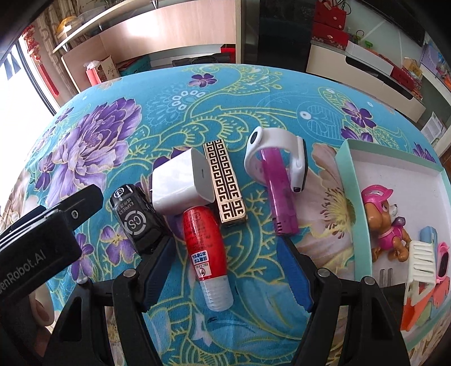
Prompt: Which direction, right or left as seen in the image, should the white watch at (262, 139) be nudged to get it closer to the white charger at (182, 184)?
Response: left

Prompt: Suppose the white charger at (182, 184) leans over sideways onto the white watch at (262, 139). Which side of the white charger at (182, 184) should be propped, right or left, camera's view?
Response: right

